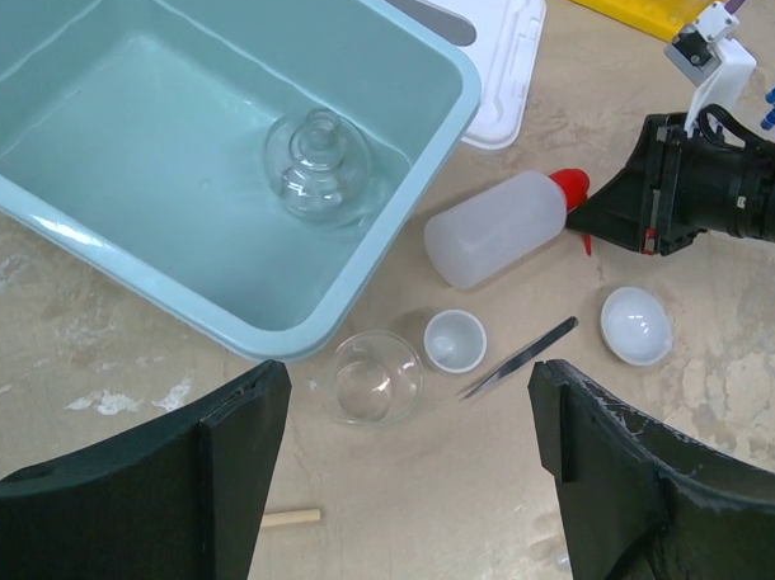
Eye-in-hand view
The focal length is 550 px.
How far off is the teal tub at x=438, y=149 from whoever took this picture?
11.6 inches.
